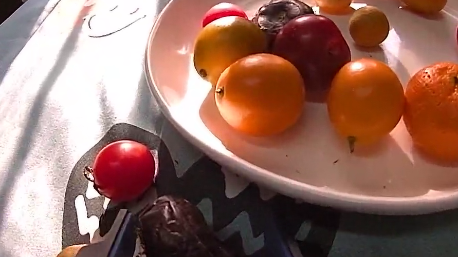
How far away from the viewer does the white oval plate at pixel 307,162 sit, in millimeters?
135 millimeters.
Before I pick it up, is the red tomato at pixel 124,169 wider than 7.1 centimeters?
No.
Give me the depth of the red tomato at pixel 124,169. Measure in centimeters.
14.8 centimeters.
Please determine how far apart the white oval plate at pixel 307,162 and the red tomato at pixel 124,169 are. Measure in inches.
3.3 inches.
